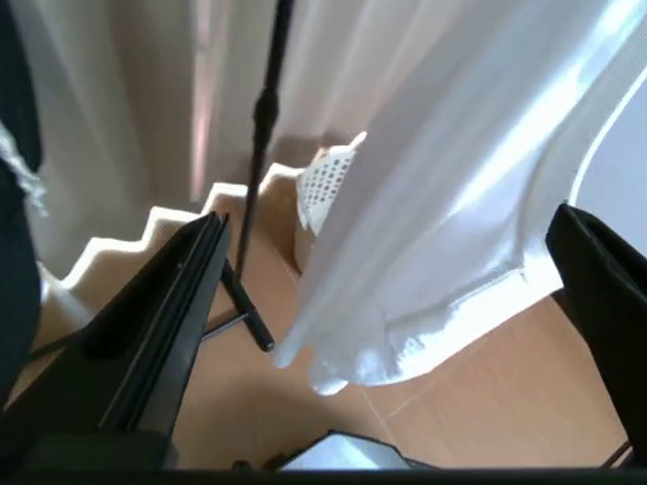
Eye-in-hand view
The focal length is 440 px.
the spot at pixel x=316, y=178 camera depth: 127 cm
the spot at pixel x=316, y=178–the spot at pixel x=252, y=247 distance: 31 cm
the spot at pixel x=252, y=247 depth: 141 cm
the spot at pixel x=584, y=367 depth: 149 cm
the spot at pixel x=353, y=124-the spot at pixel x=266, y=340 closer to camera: the spot at pixel x=266, y=340
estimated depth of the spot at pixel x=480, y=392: 137 cm
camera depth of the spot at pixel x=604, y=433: 141 cm
